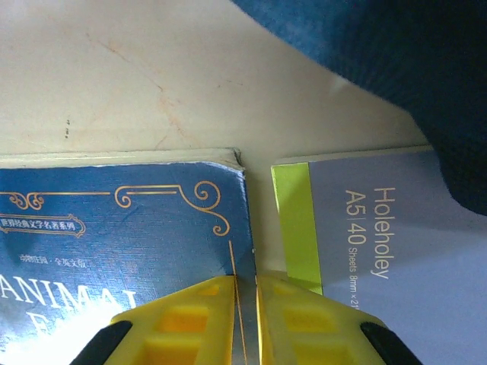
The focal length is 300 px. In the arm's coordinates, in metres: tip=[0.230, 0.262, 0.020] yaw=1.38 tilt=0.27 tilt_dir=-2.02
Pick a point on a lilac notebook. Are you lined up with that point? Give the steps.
Lilac notebook: pixel (380, 252)
Spot straight below the gripper: (246, 289)
Gap right in the picture ~ 0.037 m
Gap up in the picture ~ 0.018 m
Picture right, in the arm's axes = (cos(yaw), sin(yaw)) = (cos(1.38), sin(1.38)) = (0.190, 0.982)
Picture up, in the arm's axes = (-sin(yaw), cos(yaw)) = (-0.982, 0.190)
Move = gap right * picture right + gap up * picture up = 0.037 * (0.190, 0.982) + 0.018 * (-0.982, 0.190) = (-0.011, 0.040) m
Goal = tip + move = (0.230, 0.262) + (-0.011, 0.040) = (0.219, 0.302) m
Length of the move = sqrt((-0.011)**2 + 0.040**2) = 0.041 m
Lined up (within 0.02 m)? 0.041 >= 0.02, so no
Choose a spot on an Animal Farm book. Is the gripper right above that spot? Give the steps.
Animal Farm book: pixel (115, 229)
Spot straight below the gripper: (246, 289)
Gap right in the picture ~ -0.040 m
Gap up in the picture ~ 0.019 m
Picture right, in the arm's axes = (cos(yaw), sin(yaw)) = (cos(1.38), sin(1.38)) = (0.190, 0.982)
Picture up, in the arm's axes = (-sin(yaw), cos(yaw)) = (-0.982, 0.190)
Move = gap right * picture right + gap up * picture up = -0.040 * (0.190, 0.982) + 0.019 * (-0.982, 0.190) = (-0.026, -0.036) m
Goal = tip + move = (0.230, 0.262) + (-0.026, -0.036) = (0.204, 0.226) m
Length of the move = sqrt((-0.026)**2 + (-0.036)**2) = 0.044 m
Lined up (within 0.02 m)? 0.044 >= 0.02, so no
